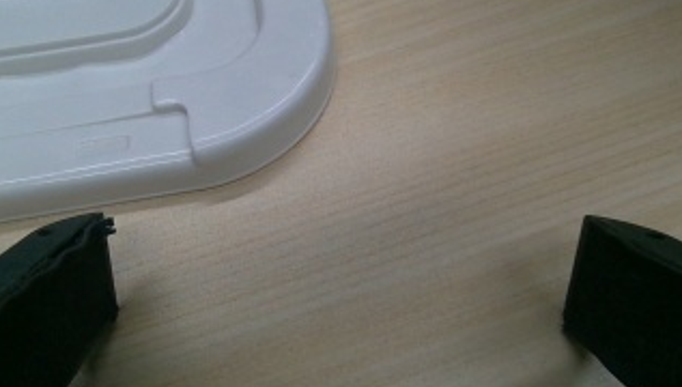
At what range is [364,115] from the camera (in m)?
0.124

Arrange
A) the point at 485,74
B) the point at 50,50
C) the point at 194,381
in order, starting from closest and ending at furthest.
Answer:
the point at 194,381
the point at 50,50
the point at 485,74

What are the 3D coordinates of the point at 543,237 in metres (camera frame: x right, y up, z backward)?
(0.046, -0.010, -0.112)

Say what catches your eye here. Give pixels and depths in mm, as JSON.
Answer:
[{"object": "lid", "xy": [57, 80], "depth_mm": 112}]

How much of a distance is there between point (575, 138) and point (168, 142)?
3.99 inches

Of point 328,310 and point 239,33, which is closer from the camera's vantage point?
point 328,310

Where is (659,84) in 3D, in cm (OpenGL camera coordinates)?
(8.6, 2.9, -13.6)

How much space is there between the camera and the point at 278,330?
97 mm

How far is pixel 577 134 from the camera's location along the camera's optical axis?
0.126 m

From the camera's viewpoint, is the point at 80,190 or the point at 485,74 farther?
the point at 485,74

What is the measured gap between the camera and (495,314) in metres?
0.103

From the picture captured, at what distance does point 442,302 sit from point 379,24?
0.268 feet

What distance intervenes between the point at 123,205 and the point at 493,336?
8.9 centimetres

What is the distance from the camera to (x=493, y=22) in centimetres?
14.2

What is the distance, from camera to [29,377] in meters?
0.061

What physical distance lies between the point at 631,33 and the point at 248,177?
0.389 feet

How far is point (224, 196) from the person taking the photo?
0.110m

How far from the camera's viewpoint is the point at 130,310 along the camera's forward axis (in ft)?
0.315
